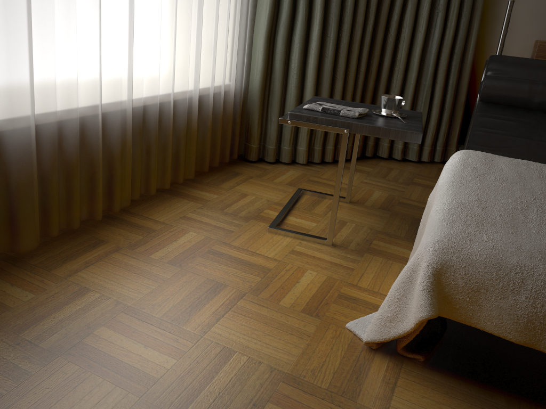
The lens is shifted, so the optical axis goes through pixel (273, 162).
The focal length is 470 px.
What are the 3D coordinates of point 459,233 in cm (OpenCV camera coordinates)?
(49, 19, 123)

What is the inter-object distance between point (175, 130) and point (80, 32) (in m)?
0.73

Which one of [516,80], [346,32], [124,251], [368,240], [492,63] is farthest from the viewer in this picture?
[346,32]

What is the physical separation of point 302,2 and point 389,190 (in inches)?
45.8

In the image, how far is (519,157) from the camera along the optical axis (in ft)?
6.84

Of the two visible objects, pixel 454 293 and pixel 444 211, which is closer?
pixel 454 293

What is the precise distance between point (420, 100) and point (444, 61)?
0.96ft

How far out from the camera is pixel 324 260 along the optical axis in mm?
1810

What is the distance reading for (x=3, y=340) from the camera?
1.22 m

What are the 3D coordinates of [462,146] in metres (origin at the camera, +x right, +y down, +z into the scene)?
(0.96, -0.08, 2.40)

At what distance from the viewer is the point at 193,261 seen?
170 cm

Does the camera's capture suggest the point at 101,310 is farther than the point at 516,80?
No

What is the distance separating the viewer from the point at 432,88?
318 cm

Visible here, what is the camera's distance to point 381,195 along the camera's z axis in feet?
8.46

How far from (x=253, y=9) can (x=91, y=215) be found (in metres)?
1.48

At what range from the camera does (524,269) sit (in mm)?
1134

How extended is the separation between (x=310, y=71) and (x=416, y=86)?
840mm

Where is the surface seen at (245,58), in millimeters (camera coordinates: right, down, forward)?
(-154, -581, 2646)

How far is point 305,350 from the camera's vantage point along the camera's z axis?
51.4 inches

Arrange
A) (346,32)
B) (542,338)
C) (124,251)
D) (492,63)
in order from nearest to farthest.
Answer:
(542,338), (124,251), (492,63), (346,32)

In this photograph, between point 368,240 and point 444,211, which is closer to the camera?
point 444,211

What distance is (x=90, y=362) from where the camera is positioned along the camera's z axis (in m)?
1.18

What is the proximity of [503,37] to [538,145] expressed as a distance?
31.6 inches
